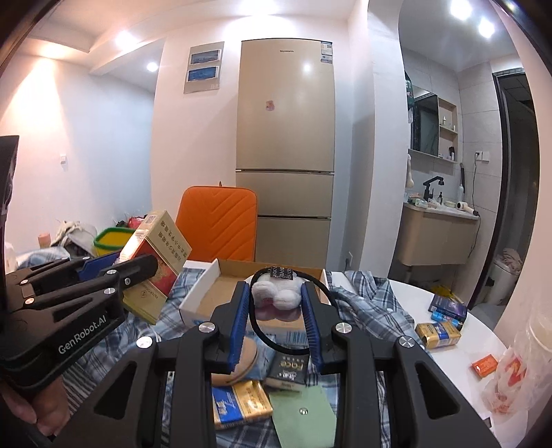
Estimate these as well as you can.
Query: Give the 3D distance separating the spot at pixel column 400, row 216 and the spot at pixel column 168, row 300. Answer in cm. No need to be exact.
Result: about 130 centimetres
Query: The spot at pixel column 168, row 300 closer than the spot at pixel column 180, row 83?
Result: yes
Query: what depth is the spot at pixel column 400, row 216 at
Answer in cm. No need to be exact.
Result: about 116 centimetres
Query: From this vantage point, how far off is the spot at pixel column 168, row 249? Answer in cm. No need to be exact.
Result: about 17 centimetres
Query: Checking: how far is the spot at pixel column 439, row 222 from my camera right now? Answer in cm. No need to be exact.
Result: about 113 centimetres
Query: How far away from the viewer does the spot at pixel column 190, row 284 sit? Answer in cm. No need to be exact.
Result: about 43 centimetres
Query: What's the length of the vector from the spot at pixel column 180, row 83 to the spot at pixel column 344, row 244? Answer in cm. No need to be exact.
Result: about 195 centimetres
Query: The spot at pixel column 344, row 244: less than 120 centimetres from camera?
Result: no
